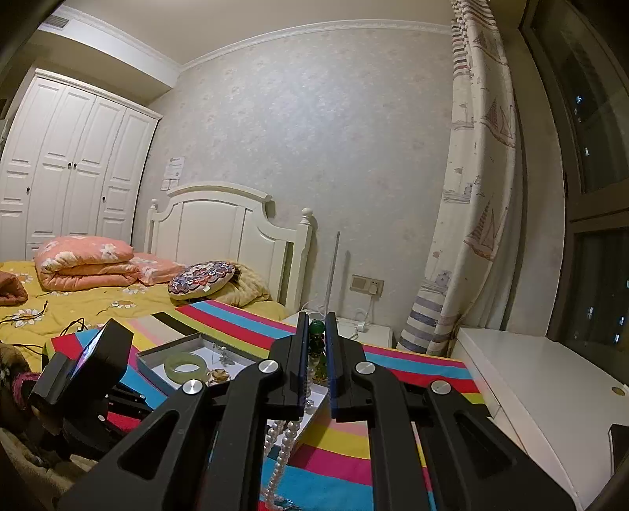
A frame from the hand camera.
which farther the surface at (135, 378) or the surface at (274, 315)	The surface at (274, 315)
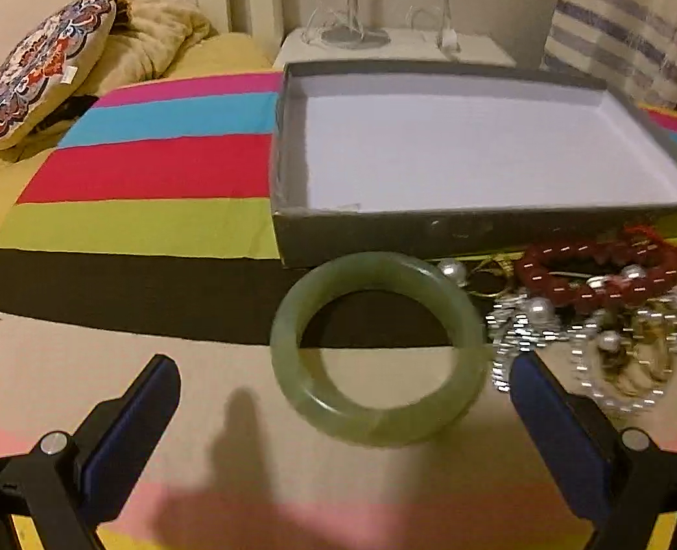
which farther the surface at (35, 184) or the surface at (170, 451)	The surface at (35, 184)
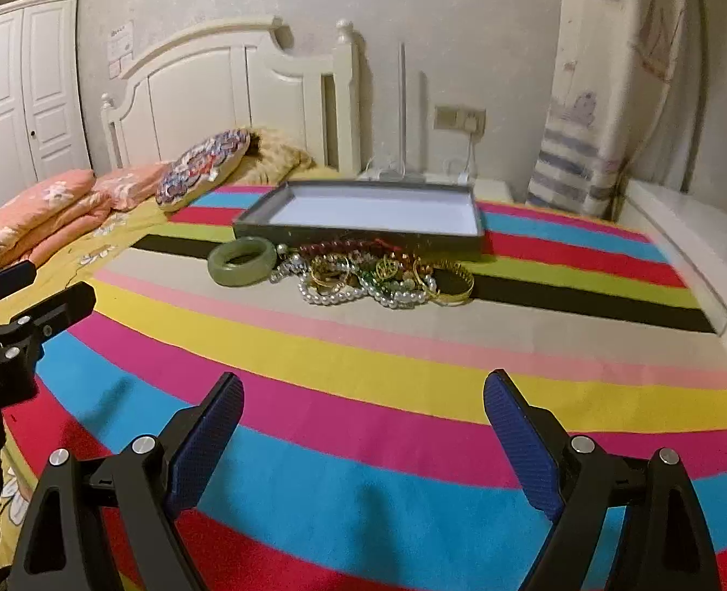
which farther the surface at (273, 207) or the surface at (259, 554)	The surface at (273, 207)
